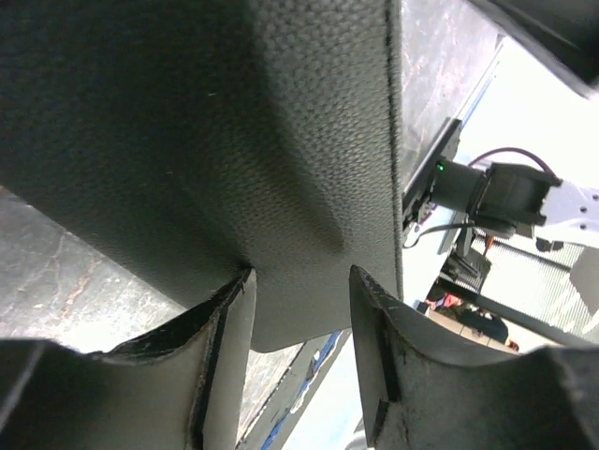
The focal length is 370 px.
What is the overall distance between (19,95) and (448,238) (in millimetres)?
889

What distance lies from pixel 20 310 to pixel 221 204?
80 millimetres

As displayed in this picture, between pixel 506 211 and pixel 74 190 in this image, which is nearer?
pixel 74 190

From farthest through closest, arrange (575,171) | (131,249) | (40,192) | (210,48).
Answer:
(575,171) → (131,249) → (40,192) → (210,48)

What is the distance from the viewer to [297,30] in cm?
8.2

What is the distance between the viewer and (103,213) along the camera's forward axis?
113mm

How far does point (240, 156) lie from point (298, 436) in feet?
1.46

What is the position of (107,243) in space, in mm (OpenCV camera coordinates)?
(-68, 6, 125)

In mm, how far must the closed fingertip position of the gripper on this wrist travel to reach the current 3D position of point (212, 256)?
35

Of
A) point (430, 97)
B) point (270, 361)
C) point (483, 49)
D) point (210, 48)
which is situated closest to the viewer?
point (210, 48)

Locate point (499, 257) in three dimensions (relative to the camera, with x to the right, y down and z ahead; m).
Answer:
(2.252, 0.356, 4.228)

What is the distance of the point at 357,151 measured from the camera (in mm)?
115

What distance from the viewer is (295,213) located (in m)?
0.13

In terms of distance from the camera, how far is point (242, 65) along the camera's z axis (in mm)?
85

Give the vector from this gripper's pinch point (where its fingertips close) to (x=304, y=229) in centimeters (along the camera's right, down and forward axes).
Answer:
(0.2, -1.8, -1.1)

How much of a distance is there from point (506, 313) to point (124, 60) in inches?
181.09

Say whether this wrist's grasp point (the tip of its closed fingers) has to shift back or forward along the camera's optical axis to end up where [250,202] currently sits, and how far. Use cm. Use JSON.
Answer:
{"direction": "back", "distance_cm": 2.8}

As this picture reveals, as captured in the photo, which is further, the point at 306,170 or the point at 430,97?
the point at 430,97

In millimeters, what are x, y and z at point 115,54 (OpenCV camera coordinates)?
(-41, -37, 78)

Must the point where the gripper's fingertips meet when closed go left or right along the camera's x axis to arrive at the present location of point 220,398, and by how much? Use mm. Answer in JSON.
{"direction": "left", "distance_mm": 18}

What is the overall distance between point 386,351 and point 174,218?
8.0 centimetres

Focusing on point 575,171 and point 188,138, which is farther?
point 575,171

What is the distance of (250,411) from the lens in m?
0.32

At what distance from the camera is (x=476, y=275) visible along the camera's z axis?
359.3 centimetres

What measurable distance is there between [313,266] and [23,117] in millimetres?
113

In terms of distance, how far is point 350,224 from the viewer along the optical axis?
14.4 cm

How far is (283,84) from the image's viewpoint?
9.1cm
